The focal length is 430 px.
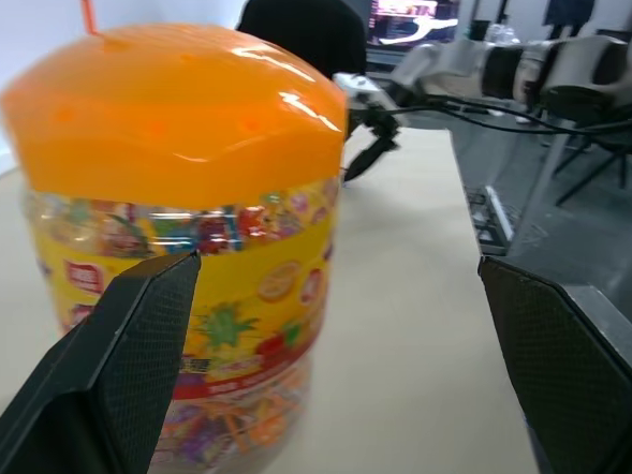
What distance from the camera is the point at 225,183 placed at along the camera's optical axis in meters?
0.131

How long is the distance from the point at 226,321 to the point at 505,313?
102 mm

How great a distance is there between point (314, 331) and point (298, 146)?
0.093m

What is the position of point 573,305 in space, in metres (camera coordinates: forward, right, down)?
(0.072, 0.044, 0.012)

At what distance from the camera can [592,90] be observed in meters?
0.373

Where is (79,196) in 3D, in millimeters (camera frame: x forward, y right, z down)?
(135, -77, -13)

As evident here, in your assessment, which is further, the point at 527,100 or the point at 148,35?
the point at 527,100

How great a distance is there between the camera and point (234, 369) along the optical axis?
6.82 inches

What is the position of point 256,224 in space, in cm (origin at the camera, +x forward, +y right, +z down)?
(14.6, -2.0, -0.4)

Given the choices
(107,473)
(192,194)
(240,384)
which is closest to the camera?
(107,473)

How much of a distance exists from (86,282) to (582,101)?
0.422 m

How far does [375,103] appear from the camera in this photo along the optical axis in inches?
18.73

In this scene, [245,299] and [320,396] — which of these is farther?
[320,396]

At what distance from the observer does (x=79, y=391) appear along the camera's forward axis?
2.13 inches

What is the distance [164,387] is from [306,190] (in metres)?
0.093

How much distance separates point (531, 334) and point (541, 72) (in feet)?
1.332

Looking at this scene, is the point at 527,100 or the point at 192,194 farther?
the point at 527,100

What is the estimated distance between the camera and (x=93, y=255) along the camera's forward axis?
14.2cm

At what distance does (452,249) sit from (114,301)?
1.282 ft

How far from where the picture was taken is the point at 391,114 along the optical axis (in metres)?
0.476

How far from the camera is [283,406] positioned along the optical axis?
0.717 feet

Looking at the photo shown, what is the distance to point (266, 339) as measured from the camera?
0.566 feet

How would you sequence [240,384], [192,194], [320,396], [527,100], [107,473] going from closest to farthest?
[107,473], [192,194], [240,384], [320,396], [527,100]
